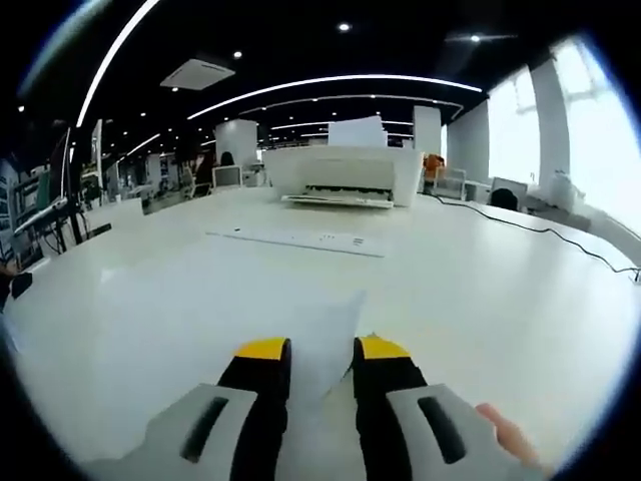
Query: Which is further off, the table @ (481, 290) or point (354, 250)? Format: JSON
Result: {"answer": "point (354, 250)"}
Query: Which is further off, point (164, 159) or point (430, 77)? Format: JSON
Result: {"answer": "point (164, 159)"}
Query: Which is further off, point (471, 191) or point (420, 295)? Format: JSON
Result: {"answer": "point (471, 191)"}
